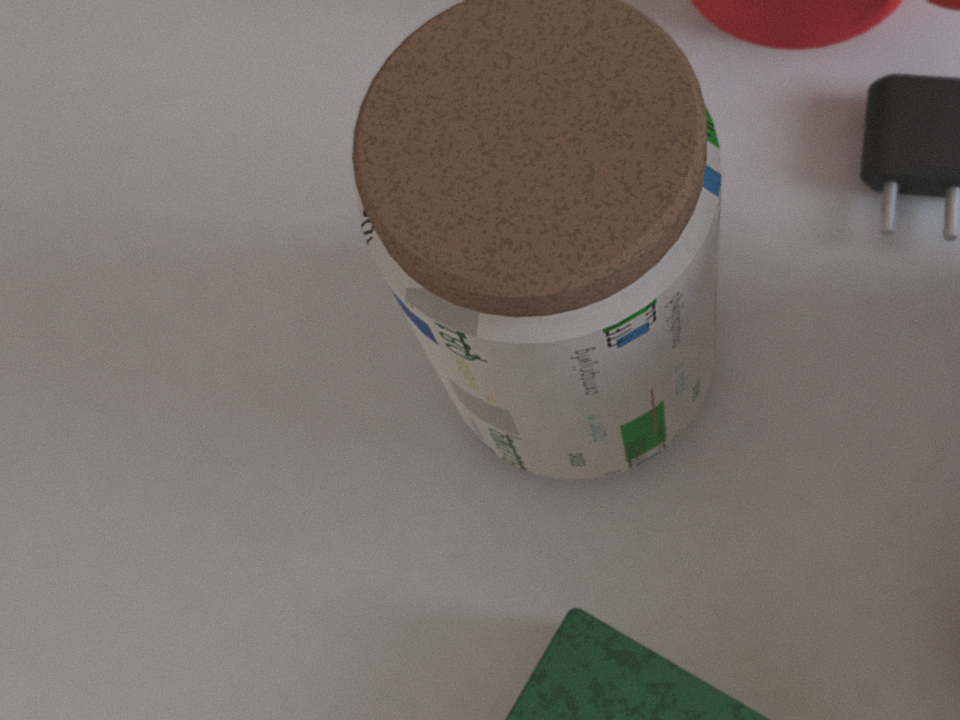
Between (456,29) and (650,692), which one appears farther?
(650,692)

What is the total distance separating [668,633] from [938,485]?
9.1 cm

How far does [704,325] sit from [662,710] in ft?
0.332

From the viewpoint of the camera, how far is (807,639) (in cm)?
36.0

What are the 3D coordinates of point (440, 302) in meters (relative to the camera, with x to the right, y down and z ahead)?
(-0.009, -0.013, 0.279)

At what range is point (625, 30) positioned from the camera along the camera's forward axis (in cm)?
27.7

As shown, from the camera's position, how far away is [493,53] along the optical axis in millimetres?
280

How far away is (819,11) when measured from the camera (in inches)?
16.08

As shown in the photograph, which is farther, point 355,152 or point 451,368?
point 451,368

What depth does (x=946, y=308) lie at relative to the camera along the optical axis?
388mm

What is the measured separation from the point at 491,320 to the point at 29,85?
0.930ft

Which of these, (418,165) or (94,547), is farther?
(94,547)

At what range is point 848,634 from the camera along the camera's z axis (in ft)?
1.176

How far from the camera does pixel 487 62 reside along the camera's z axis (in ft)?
0.918

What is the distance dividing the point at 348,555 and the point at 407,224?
0.154 m

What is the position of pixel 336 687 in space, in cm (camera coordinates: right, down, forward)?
(-4.3, 9.9, 37.7)

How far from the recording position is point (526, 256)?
0.261 m
